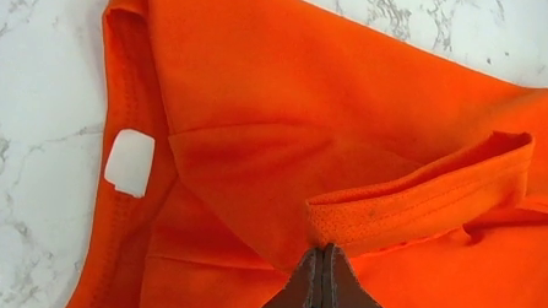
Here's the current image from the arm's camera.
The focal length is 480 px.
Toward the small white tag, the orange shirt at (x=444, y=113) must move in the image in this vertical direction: down.
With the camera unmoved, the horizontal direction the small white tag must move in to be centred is right.
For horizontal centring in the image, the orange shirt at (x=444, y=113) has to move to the left.
